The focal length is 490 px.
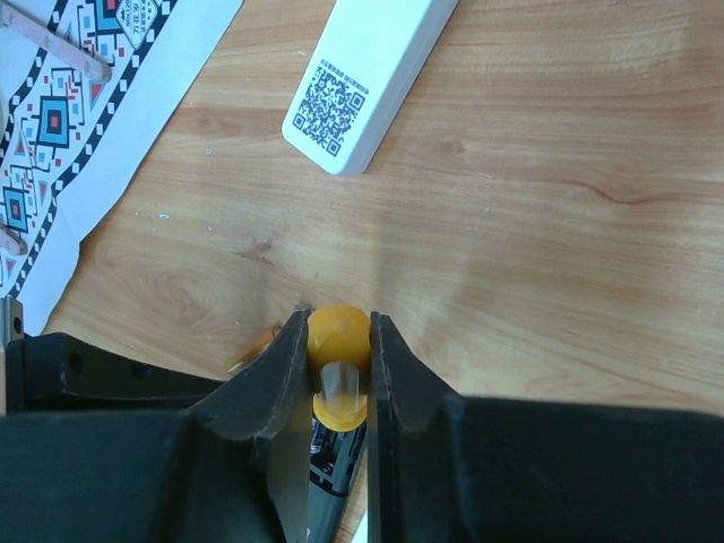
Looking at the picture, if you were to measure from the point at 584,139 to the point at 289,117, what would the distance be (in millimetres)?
109

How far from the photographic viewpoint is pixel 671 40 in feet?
0.479

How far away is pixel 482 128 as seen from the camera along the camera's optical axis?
0.583ft

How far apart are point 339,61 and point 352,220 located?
0.065m

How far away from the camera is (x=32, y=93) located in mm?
322

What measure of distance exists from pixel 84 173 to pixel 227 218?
5.04 inches

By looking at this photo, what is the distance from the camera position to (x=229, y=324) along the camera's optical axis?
0.265 metres

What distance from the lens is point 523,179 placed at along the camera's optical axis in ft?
0.571

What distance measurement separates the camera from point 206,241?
26.2 cm

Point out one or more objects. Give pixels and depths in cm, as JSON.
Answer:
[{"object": "printed code label", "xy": [328, 109], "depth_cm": 18.4}]

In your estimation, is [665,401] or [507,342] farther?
[507,342]

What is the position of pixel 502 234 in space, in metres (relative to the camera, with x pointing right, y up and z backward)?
(0.052, 0.014, -0.181)

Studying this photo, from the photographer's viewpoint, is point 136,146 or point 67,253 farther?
point 67,253

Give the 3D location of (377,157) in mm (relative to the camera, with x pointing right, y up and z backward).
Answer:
(6, 47, -201)

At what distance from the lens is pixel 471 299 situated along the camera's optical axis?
0.192 m

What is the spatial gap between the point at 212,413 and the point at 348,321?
2.06 inches

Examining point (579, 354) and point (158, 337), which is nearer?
point (579, 354)

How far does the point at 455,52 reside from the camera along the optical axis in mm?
178
